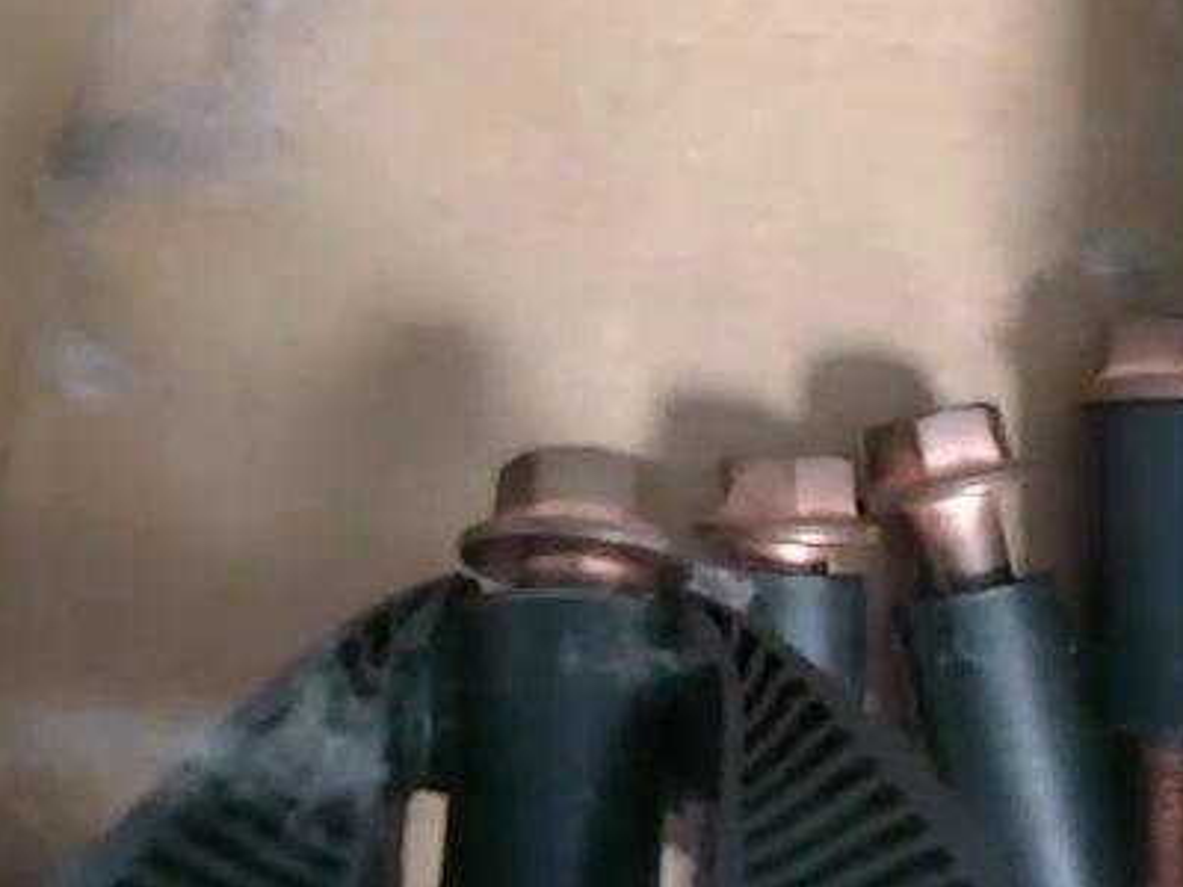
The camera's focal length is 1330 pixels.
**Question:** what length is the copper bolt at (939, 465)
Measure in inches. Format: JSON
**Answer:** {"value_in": 0.8}

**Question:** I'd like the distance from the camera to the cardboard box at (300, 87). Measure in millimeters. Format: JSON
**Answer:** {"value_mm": 167}

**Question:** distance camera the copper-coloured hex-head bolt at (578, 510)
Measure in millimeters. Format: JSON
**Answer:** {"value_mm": 113}

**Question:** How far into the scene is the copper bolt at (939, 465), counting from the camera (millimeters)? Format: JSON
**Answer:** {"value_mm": 144}

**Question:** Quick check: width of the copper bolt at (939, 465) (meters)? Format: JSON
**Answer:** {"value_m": 0.013}

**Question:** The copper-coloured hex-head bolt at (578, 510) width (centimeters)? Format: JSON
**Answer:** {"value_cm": 1.4}

